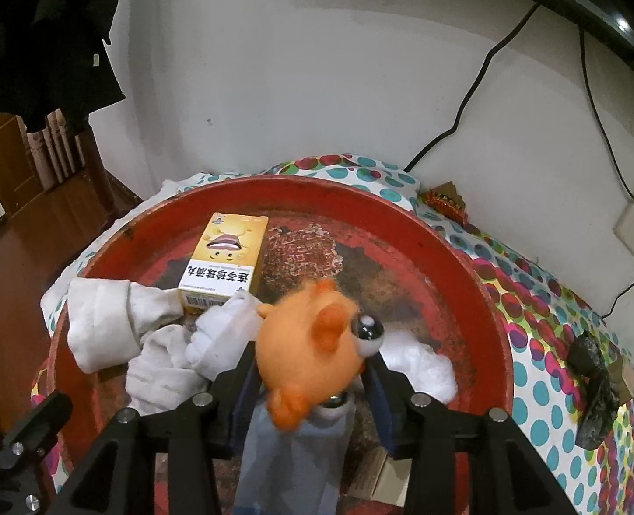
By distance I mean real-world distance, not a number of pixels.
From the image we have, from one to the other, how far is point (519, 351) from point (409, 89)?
1.031 ft

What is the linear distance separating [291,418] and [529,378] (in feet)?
0.741

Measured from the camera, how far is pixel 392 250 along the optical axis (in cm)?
25.6

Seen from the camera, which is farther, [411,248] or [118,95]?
[118,95]

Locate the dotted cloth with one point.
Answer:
[556,324]

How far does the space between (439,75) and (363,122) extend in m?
0.130

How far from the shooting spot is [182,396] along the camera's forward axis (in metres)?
0.116

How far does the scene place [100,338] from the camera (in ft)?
0.391

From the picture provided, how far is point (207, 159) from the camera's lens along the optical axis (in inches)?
23.67

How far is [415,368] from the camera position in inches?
5.18

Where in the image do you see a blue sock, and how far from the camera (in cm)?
(289,464), 9.7 cm

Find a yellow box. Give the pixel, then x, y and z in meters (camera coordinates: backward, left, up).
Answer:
(228, 258), at (-0.186, 0.064, 0.000)

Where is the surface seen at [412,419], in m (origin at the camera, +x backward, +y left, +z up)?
(-0.068, -0.030, -0.049)

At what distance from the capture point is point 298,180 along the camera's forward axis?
258 millimetres

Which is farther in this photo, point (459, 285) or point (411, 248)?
point (411, 248)

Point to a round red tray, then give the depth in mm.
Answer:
(453, 280), 208 mm

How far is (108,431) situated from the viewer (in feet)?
0.156

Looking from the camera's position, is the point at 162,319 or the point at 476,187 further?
the point at 476,187

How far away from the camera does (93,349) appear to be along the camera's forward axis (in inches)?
4.57

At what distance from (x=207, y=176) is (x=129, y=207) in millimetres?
826

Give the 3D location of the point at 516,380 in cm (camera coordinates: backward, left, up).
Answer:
(-16.6, -17.4, -10.2)

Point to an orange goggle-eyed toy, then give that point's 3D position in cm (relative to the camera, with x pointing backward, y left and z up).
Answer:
(311,350), at (-8.5, 0.2, -3.1)
